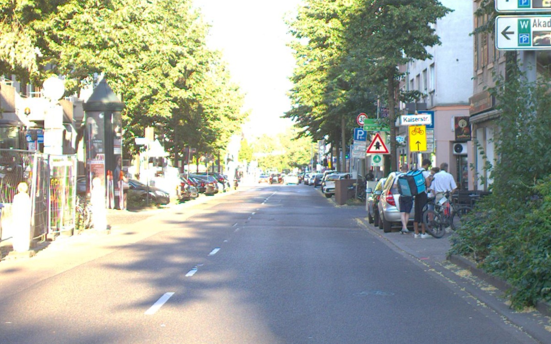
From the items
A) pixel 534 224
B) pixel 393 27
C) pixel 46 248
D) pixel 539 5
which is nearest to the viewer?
pixel 534 224

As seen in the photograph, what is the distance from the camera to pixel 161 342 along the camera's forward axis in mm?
13777

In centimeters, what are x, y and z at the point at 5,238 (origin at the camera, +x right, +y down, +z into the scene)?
(-474, 116, 2750)

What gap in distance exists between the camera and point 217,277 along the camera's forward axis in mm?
22011

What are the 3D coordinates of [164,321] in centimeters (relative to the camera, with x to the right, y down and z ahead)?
(-112, 149, 1567)

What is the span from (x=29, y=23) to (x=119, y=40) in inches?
93.0

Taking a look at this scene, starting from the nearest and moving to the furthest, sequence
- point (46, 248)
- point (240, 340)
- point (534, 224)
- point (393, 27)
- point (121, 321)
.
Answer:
point (240, 340) → point (121, 321) → point (534, 224) → point (46, 248) → point (393, 27)

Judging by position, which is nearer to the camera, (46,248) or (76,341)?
(76,341)

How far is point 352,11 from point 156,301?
32247mm

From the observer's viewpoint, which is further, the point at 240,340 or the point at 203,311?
the point at 203,311

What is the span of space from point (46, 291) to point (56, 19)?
921 inches

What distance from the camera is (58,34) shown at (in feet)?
137

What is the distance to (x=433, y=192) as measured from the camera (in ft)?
118

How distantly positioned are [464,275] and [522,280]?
11.5 feet

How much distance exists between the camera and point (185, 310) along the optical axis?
55.2 ft

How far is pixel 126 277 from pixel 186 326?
7.35 metres

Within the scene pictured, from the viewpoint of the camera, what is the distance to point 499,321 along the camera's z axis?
15933 millimetres

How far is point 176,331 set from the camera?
48.2ft

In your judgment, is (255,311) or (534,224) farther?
(534,224)

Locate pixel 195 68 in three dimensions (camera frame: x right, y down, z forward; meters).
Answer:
(-3.37, -4.28, 65.41)

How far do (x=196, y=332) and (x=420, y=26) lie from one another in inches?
1394

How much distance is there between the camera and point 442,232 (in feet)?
119

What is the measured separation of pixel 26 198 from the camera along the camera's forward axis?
34.1m
